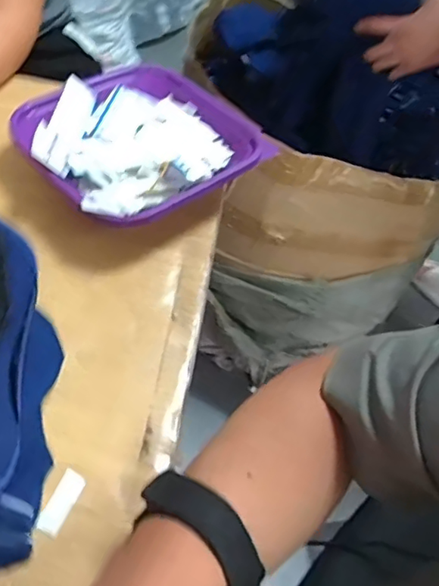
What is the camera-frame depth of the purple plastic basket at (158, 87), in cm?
50.2
